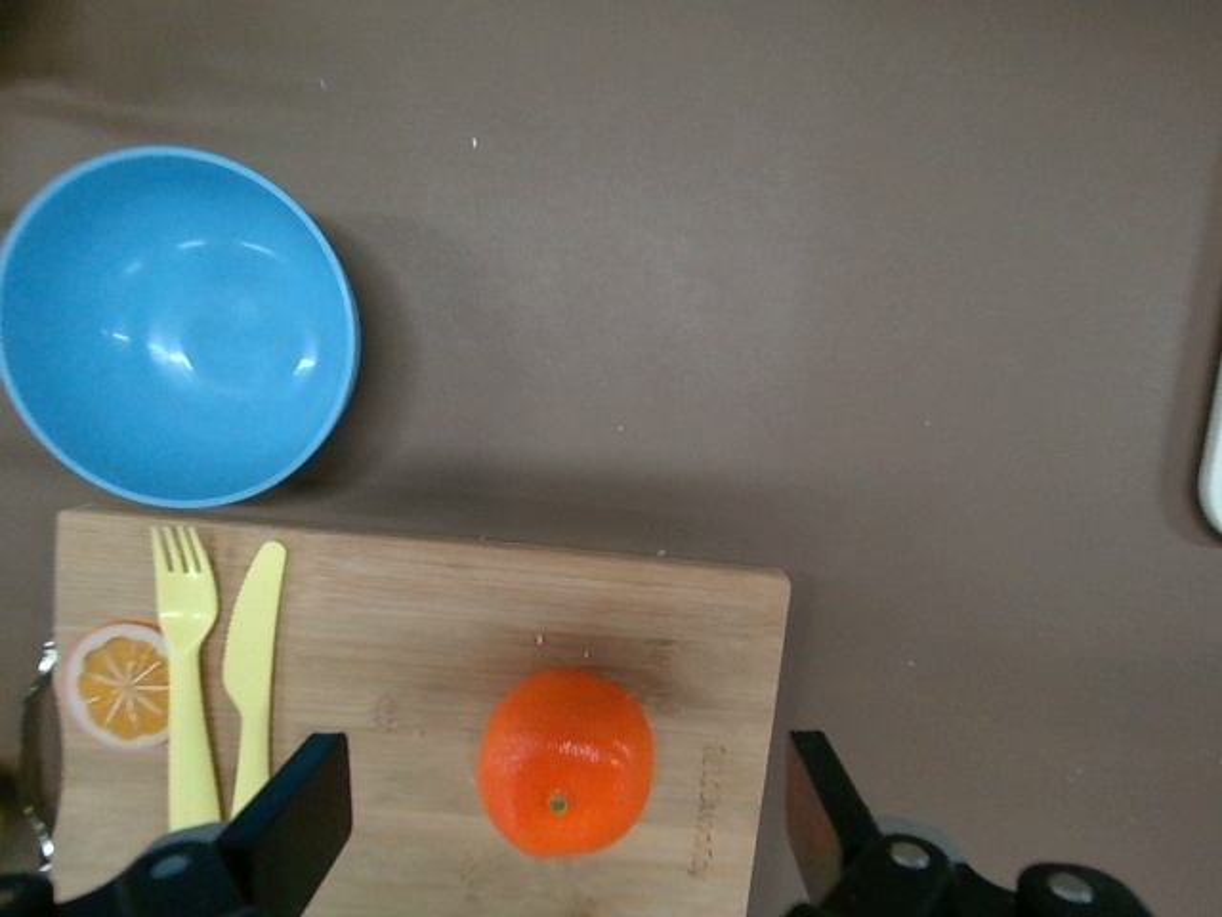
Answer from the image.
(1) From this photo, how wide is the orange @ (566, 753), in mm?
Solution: roughly 70 mm
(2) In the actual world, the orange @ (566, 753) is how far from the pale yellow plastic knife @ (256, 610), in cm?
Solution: Approximately 15.5 cm.
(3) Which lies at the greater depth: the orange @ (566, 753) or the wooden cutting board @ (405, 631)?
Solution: The wooden cutting board is further away.
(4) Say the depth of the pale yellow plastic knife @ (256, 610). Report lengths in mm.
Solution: Roughly 330 mm from the viewpoint.
